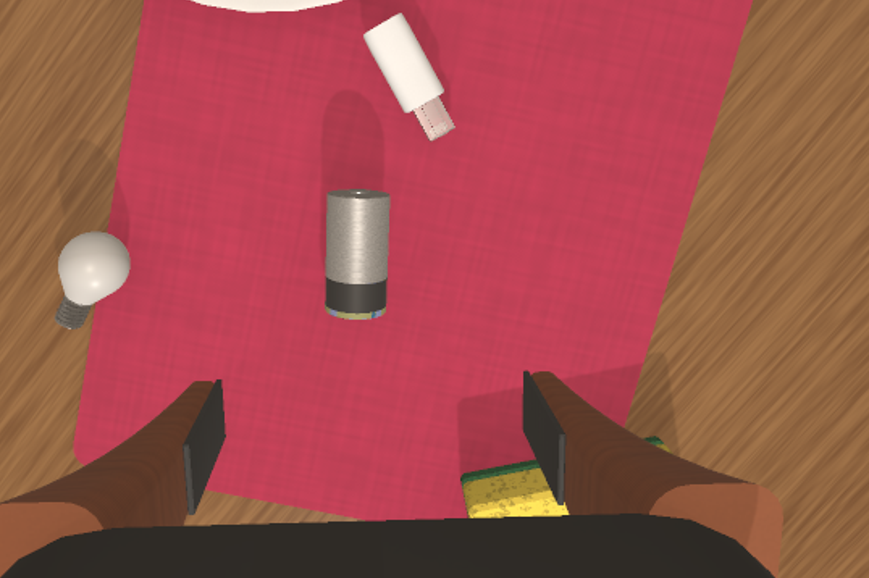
<question>Next target the bulb: what gripper-frame move gets the fingertips there in cm?</question>
<answer>Left 11.1 cm, up 0.5 cm, forward 9.5 cm.</answer>
<question>How far into the scene is the plug, counting from the camera in cm?</question>
<answer>About 24.9 cm.</answer>
<question>Which of these is nearer to the robot's fingertips: the spot at pixel (853, 520) or the battery?</question>
<answer>The battery.</answer>
